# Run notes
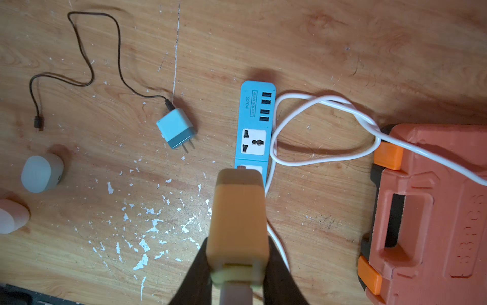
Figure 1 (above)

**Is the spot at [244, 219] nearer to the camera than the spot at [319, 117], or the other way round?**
the spot at [244, 219]

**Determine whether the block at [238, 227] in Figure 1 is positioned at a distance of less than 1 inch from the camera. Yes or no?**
no

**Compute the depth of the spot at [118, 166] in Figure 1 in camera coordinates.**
11.3 inches

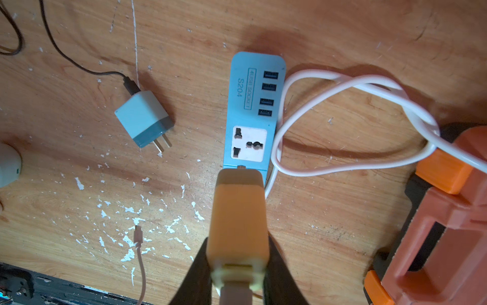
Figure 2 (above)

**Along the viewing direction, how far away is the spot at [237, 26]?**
6.6 inches

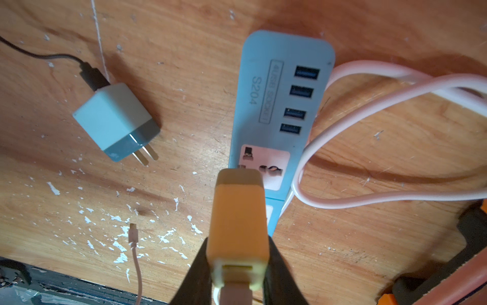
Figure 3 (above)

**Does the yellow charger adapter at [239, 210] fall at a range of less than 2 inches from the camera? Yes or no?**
no

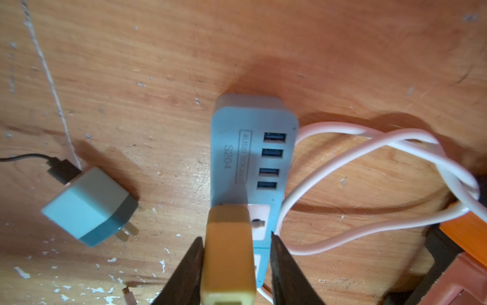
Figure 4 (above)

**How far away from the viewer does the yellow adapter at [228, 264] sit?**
3.1 inches

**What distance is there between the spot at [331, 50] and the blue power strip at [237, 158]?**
3.5 inches

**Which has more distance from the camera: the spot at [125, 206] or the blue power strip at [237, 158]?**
the spot at [125, 206]

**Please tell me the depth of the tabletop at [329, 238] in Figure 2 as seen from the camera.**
9.9 inches

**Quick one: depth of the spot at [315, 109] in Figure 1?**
10.7 inches

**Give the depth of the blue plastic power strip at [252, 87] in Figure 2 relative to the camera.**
6.2 inches

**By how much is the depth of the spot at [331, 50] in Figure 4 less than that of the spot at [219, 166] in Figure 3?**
2.3 inches

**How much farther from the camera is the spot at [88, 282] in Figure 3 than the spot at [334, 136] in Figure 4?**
7.6 inches

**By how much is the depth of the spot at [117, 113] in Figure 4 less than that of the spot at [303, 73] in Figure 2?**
2.0 inches

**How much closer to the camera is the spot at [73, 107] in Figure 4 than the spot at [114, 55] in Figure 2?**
2.6 inches

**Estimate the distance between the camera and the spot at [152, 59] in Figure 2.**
7.2 inches

